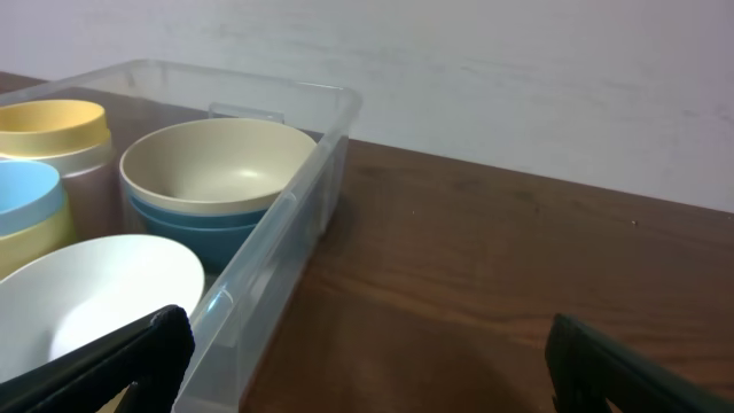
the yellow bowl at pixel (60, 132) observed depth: 0.271 meters.
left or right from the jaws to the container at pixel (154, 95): Left.
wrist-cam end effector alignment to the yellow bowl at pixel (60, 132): Left by 0.225 meters; up by 0.007 meters.
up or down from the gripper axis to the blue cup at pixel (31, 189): Down.
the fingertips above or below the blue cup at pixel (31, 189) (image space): Below.
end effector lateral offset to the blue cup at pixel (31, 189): Left by 0.230 meters.
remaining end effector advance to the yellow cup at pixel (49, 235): 0.145 meters.
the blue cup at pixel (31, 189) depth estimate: 0.254 meters.
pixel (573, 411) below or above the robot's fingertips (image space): Below.
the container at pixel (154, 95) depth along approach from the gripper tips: 0.364 meters.
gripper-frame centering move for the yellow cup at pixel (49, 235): Left by 0.213 meters; down by 0.051 meters.
